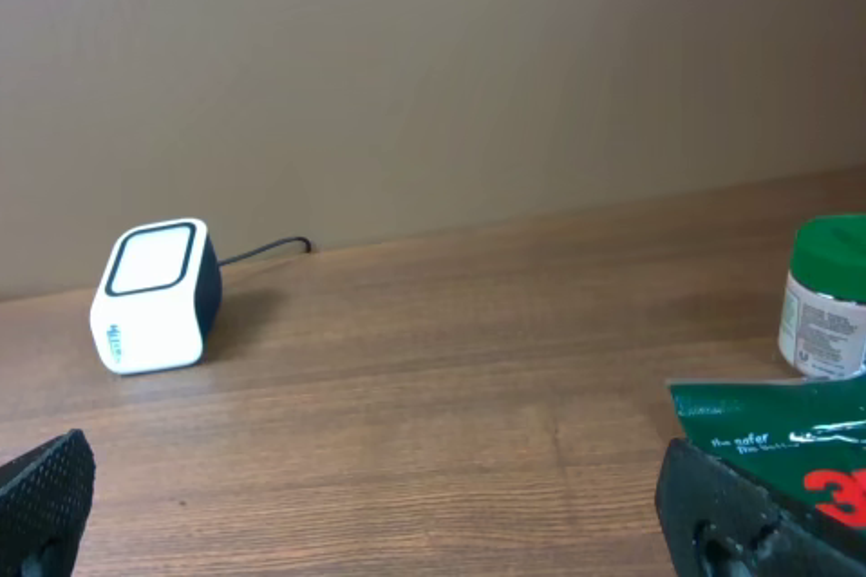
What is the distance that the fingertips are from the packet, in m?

0.313

